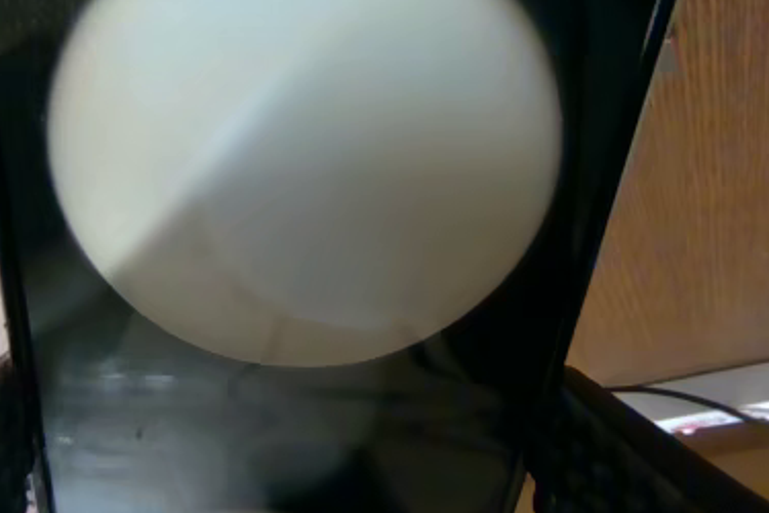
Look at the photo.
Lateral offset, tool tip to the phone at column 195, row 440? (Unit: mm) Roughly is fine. left: 13
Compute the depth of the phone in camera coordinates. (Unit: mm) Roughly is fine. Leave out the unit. 92
